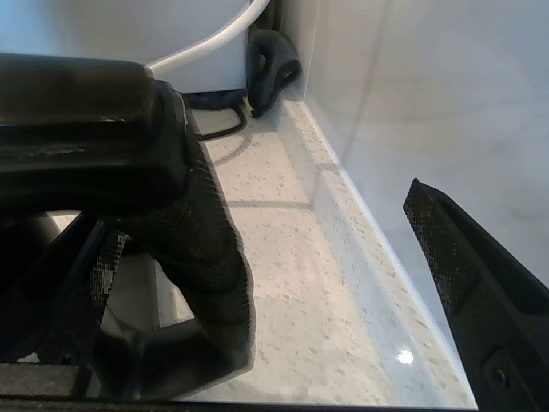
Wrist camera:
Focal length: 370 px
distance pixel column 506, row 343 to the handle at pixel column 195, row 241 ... 7.1 centimetres.
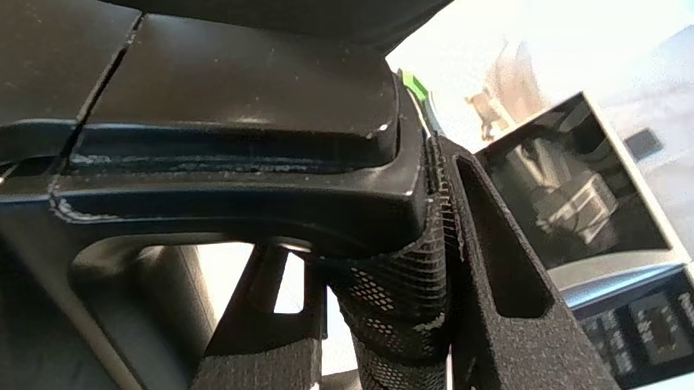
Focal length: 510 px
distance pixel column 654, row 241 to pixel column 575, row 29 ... 112.6 centimetres.
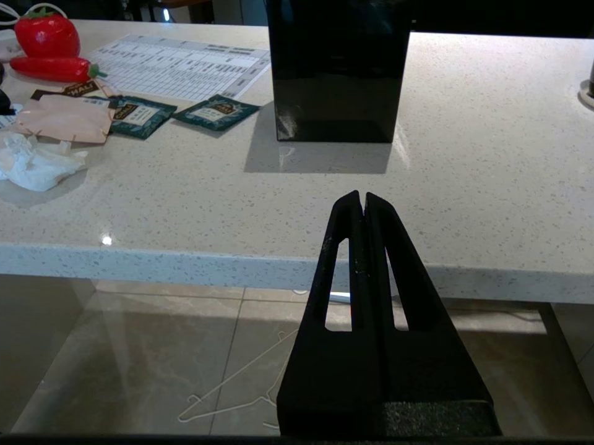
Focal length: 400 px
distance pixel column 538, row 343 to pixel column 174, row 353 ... 109.1 centimetres.
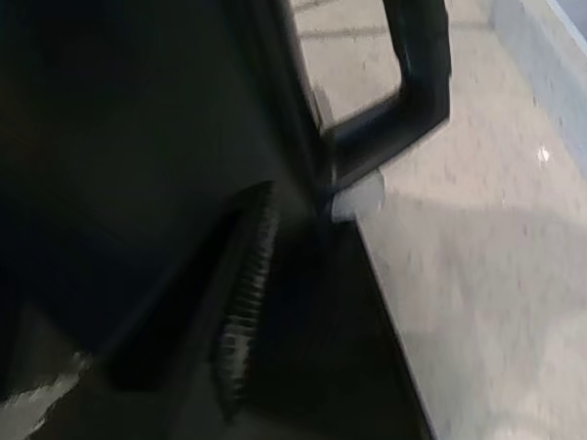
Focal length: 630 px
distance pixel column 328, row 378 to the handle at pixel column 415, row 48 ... 14.4 centimetres.
